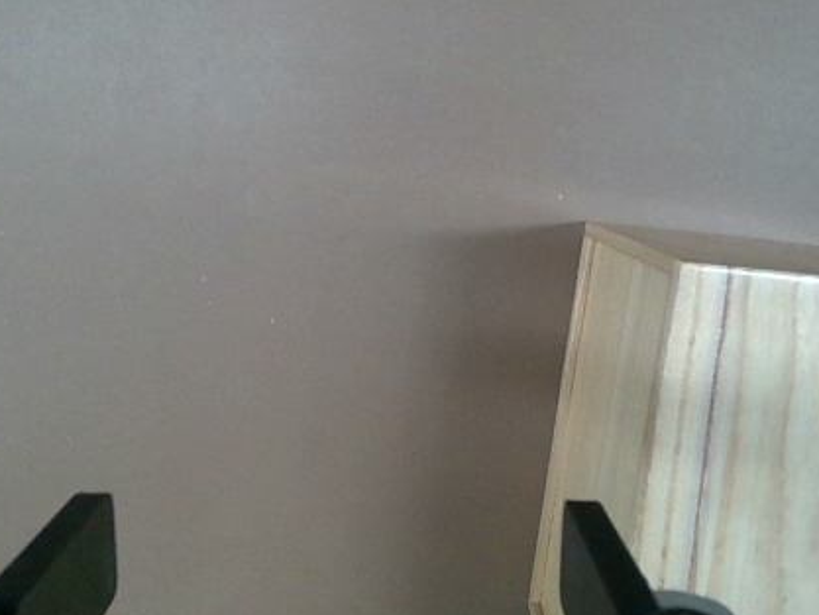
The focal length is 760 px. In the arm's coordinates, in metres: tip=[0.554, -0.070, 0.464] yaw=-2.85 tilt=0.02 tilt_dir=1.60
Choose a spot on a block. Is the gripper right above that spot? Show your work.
Block: at (784, 413)
Spot straight below the gripper: (378, 270)
Error right in the picture ≈ 0.232 m
Error up in the picture ≈ -0.058 m
Picture right, in the arm's axes = (cos(yaw), sin(yaw)) = (cos(-2.85), sin(-2.85)) = (-0.958, -0.287)
Picture up, in the arm's axes = (-sin(yaw), cos(yaw)) = (0.287, -0.958)
Move = error right × picture right + error up × picture up = 0.232 × (-0.958, -0.287) + (-0.058) × (0.287, -0.958) = (-0.239, -0.011) m
Target = tip + move = (0.554, -0.070) + (-0.239, -0.011) = (0.315, -0.081) m
Distance to move = √((-0.239)² + (-0.011)²) = 0.239 m
Lined up (within 0.02 m)? 0.239 ≥ 0.02, so no
